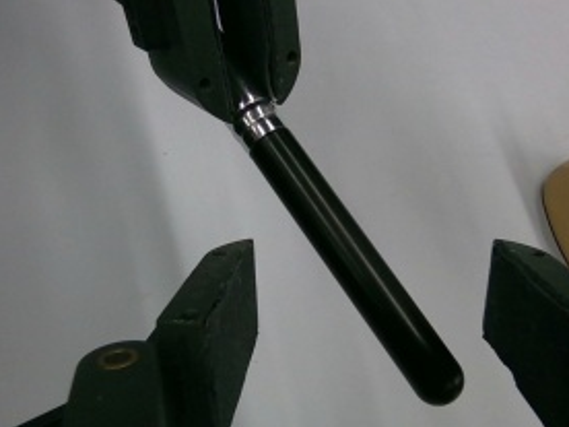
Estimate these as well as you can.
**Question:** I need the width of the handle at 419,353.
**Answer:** Close to 1.1 cm.

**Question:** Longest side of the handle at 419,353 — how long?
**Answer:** It measures roughly 7.5 cm.

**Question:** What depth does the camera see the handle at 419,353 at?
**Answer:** It's roughly 10.0 cm from the lens.

